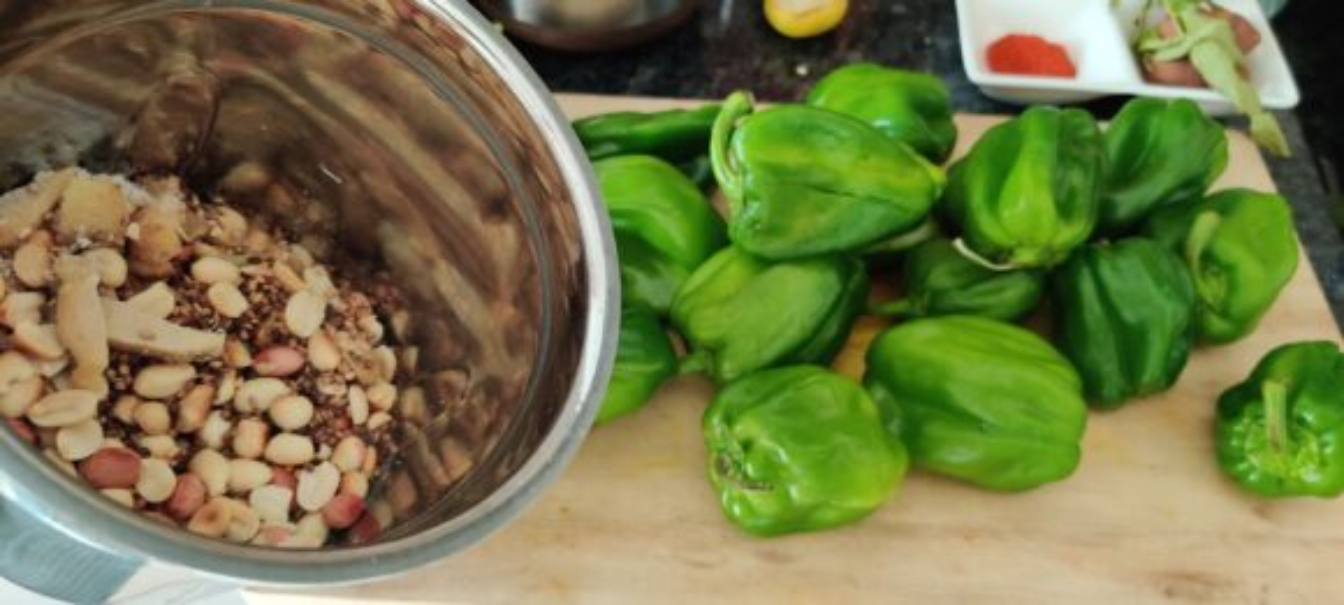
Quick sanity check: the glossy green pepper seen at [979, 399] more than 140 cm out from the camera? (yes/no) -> No.
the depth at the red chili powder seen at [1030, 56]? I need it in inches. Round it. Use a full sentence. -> In this image, the depth of the red chili powder seen at [1030, 56] is roughly 36 in.
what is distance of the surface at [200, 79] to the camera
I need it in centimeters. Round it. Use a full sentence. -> From the lens, the surface at [200, 79] is about 76 cm away.
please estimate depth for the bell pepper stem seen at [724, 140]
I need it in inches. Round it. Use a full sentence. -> The bell pepper stem seen at [724, 140] sits 30 in from the camera.
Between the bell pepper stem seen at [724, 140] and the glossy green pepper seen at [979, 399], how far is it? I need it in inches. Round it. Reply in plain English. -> Straight-line distance, the glossy green pepper seen at [979, 399] to the bell pepper stem seen at [724, 140]: 5 in.
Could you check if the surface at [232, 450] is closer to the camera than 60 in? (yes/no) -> Yes.
